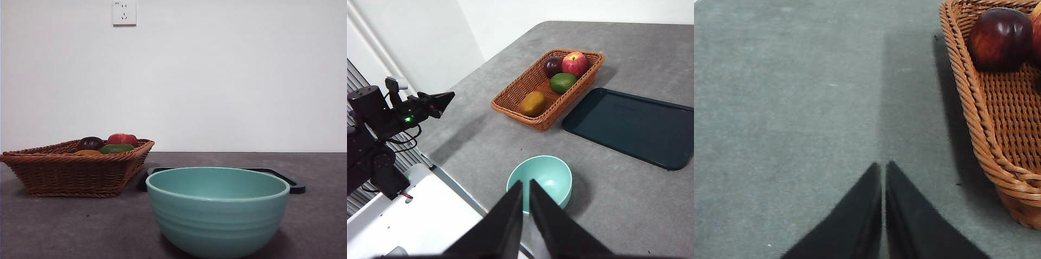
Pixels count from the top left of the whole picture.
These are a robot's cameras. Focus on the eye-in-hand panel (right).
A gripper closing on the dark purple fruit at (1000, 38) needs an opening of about 2.4 inches.
